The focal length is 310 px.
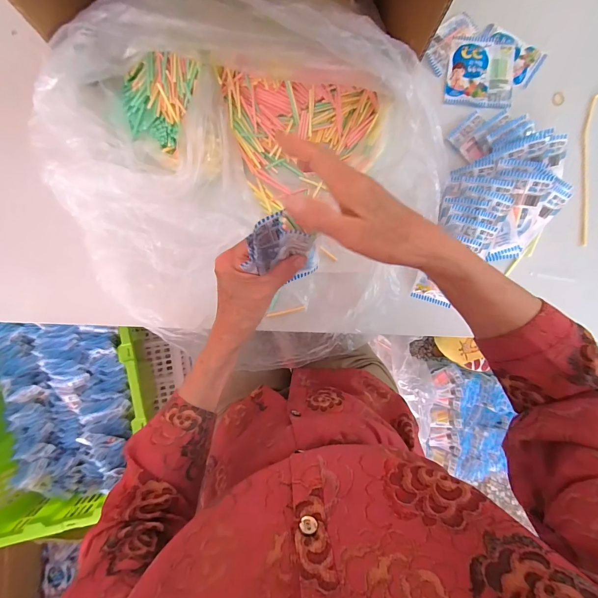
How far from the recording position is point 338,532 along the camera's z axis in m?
0.237

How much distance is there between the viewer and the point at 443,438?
3.156ft

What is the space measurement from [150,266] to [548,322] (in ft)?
1.446

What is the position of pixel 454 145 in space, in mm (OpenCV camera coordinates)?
(241, -238, 473)

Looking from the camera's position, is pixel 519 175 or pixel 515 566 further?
pixel 519 175

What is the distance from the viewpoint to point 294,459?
0.301 metres

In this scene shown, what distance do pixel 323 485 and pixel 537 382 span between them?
0.206m

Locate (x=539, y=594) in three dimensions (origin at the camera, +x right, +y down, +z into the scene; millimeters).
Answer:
(129, 159, 164)

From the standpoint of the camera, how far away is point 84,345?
60.6 centimetres

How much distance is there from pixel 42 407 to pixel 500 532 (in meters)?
0.847

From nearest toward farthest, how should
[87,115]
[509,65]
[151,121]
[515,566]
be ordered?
1. [515,566]
2. [87,115]
3. [151,121]
4. [509,65]

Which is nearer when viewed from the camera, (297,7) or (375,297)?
(297,7)

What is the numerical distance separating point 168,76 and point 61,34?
0.112 m

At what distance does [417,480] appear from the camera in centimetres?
25.7

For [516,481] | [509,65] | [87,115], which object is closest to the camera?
[516,481]

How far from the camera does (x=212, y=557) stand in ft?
0.776

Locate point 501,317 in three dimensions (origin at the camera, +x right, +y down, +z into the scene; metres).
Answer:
(0.165, 0.015, 0.250)

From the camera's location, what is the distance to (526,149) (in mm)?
435

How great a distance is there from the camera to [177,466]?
316mm

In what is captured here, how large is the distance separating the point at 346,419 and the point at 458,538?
0.187m

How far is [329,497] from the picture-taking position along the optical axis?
0.262m

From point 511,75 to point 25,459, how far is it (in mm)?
1152

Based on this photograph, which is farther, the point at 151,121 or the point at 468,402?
the point at 468,402
